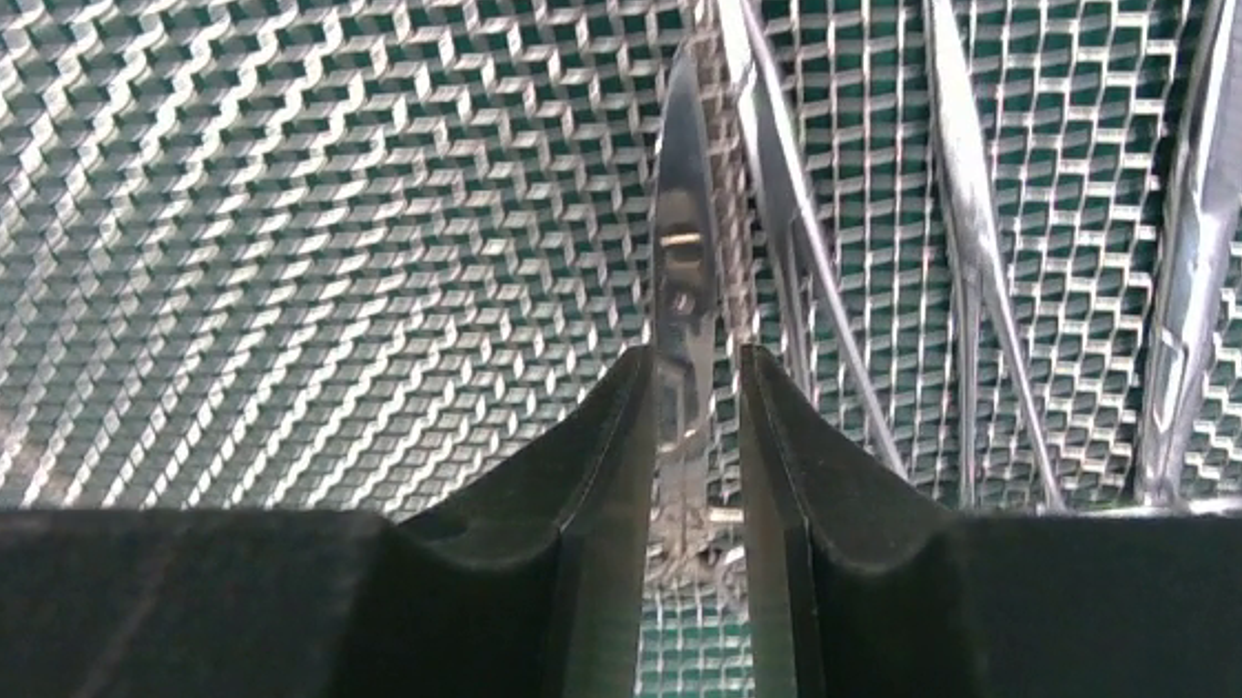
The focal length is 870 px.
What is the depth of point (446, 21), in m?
0.125
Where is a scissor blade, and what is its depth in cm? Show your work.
Location: (1218, 116)
Edges: (1169, 188), (1241, 200)
Span in pixels = √((1241 − 1169)² + (200 − 188)²) = 73 px
Actual span ≈ 1.1 cm
Distance from the camera = focal length × actual span ÷ span in pixels = 870 × 1.1 ÷ 73 = 13.1 cm
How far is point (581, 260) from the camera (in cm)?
15.2
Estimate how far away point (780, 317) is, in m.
0.160
